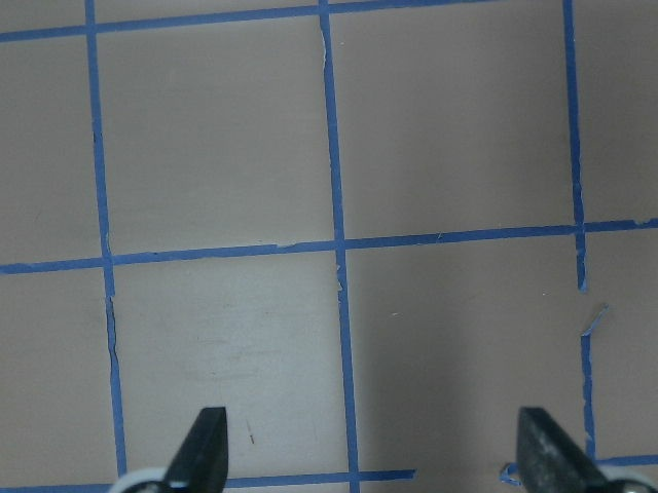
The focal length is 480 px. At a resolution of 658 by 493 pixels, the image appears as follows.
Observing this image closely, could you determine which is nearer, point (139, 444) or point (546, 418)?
point (546, 418)

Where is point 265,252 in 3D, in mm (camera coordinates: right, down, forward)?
(-68, 4, 488)

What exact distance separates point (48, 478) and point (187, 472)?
506 mm

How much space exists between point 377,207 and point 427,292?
9.9 cm

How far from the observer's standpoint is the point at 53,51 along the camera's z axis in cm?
48.9

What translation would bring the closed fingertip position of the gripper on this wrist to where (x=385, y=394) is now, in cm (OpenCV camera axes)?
(4.2, 9.3, 32.8)

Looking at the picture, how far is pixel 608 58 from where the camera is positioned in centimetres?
47.6

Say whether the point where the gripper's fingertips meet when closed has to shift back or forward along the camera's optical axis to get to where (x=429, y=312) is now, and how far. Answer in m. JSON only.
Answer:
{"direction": "forward", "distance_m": 0.326}

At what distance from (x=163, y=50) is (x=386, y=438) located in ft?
1.501

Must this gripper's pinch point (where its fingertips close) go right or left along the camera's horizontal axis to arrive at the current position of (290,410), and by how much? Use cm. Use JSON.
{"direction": "left", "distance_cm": 5.5}

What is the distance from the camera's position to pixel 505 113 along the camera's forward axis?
0.480m

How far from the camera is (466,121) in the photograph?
0.481 meters

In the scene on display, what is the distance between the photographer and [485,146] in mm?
481

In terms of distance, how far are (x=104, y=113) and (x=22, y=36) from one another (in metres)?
0.118

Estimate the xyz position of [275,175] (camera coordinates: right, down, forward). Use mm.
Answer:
(-58, -75, 487)

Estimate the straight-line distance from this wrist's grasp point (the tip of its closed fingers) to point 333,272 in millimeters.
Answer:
329

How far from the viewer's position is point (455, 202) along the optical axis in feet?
1.585

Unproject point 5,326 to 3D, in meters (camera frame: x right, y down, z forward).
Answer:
(-0.341, 0.081, 0.496)

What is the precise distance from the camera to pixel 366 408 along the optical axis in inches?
19.26

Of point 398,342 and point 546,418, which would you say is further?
point 398,342

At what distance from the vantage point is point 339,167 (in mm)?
485

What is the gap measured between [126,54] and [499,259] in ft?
1.421

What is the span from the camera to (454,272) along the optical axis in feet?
1.589

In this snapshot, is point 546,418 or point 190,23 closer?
point 546,418

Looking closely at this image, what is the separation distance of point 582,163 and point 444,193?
0.462ft
